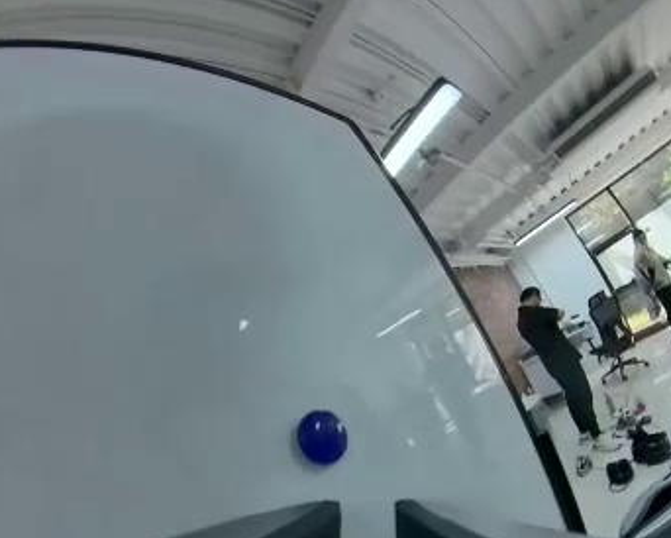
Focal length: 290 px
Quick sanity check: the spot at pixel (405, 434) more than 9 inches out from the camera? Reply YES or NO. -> NO
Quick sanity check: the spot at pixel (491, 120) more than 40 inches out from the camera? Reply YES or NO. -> YES
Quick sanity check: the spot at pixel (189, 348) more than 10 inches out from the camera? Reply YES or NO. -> NO
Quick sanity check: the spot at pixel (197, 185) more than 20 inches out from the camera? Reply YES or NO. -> NO
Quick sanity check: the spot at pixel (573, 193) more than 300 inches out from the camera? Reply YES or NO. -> NO
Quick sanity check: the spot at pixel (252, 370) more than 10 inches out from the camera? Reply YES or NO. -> NO
